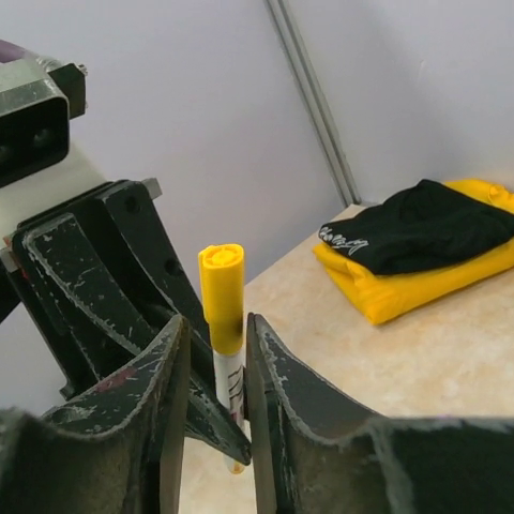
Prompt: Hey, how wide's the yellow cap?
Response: It measures about 1.2cm.

